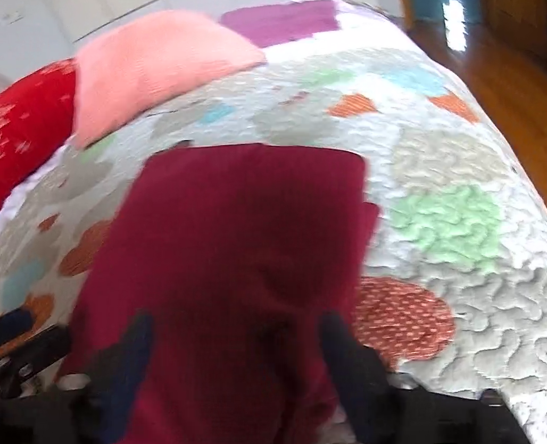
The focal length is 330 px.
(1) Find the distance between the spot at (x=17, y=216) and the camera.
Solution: 45 cm
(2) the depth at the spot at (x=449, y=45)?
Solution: 192 cm
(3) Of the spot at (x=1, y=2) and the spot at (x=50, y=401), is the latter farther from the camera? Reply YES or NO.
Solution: NO
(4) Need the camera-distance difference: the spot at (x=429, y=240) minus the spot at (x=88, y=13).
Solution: -143 cm
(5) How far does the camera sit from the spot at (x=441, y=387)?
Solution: 15 cm
